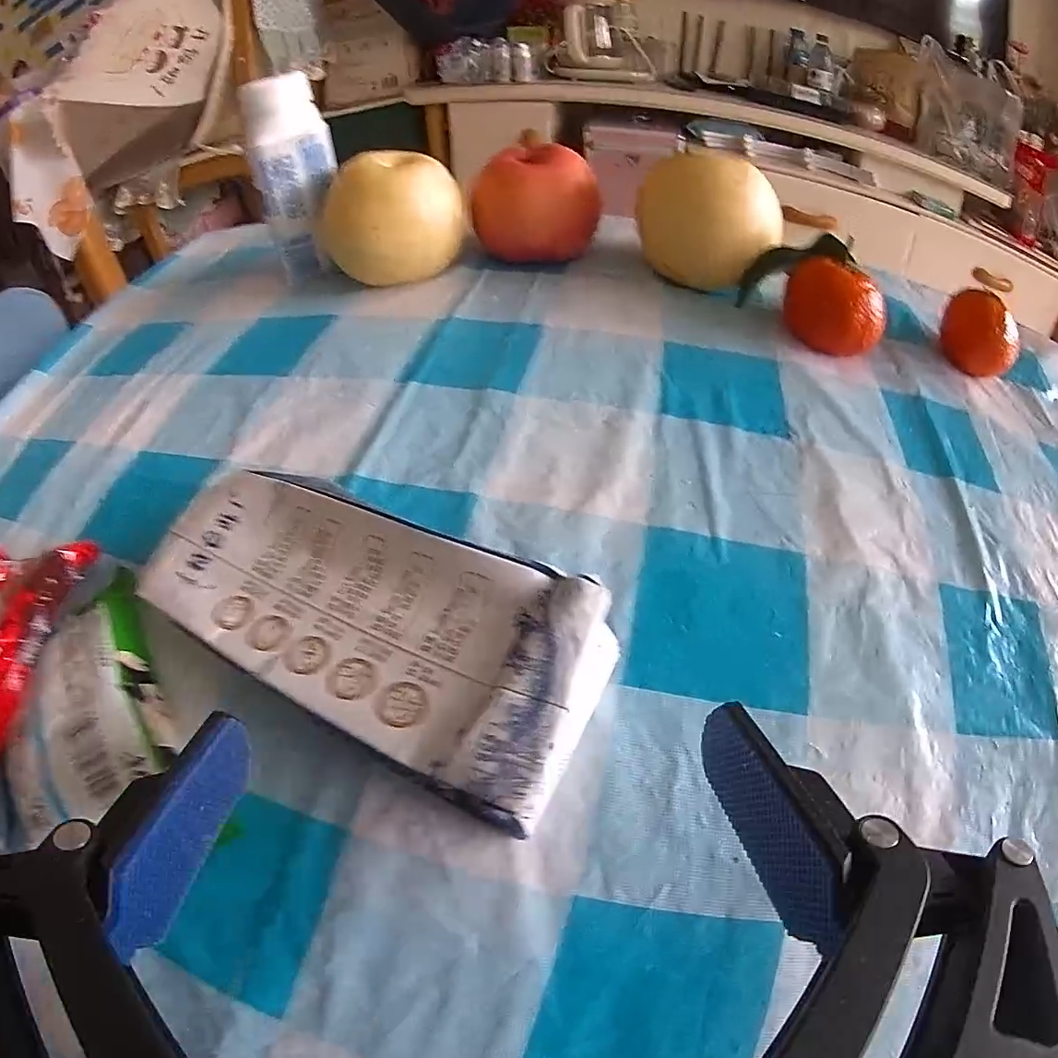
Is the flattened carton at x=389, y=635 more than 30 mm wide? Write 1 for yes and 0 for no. 1
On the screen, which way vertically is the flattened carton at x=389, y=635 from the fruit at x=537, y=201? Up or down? down
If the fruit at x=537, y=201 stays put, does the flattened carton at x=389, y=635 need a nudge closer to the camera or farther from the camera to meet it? farther
